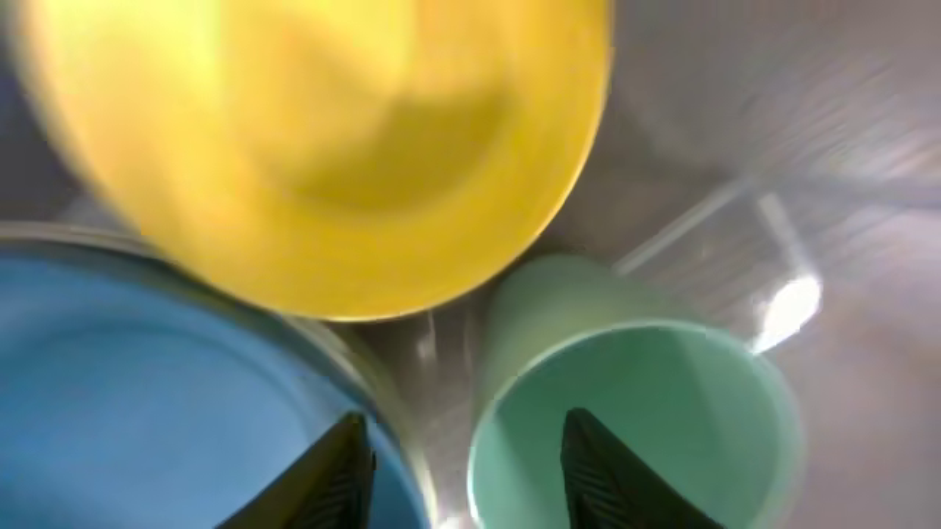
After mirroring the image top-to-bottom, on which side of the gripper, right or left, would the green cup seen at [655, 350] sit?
right

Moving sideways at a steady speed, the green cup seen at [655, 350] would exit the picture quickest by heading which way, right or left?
right

